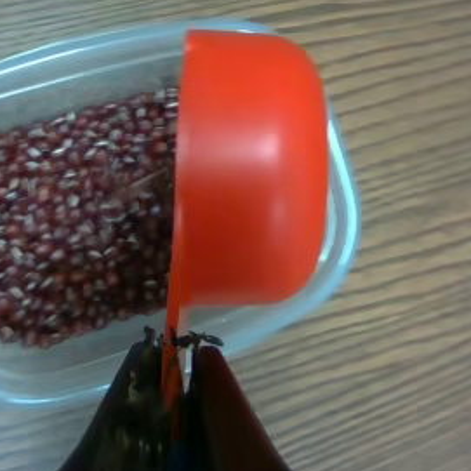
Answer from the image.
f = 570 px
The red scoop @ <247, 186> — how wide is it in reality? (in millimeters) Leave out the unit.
29
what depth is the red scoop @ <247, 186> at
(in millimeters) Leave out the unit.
100
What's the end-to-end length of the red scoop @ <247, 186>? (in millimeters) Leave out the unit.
55
